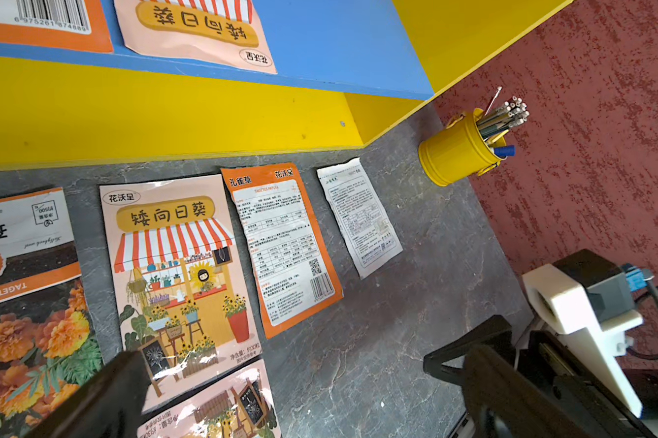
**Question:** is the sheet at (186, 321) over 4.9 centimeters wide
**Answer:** Yes.

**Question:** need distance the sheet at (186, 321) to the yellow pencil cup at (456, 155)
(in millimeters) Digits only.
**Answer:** 486

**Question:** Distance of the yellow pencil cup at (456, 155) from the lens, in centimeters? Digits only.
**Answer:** 57

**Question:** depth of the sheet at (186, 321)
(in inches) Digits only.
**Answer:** 11

